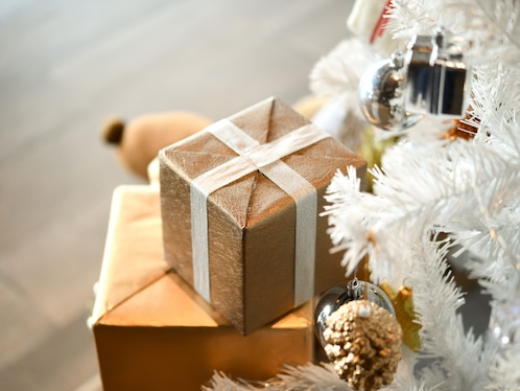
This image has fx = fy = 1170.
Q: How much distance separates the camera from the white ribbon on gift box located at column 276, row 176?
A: About 89.3 cm.
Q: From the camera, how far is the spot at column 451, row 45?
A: About 75.0 cm.
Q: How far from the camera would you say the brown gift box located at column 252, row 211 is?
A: About 86.6 cm.
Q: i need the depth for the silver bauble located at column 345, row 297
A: About 84.9 cm.
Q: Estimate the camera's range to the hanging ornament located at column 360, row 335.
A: About 78.3 cm.
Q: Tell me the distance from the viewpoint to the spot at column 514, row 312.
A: About 75.7 cm.
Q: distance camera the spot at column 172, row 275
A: About 97.6 cm.
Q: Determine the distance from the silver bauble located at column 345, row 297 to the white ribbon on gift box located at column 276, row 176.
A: About 11.1 cm.
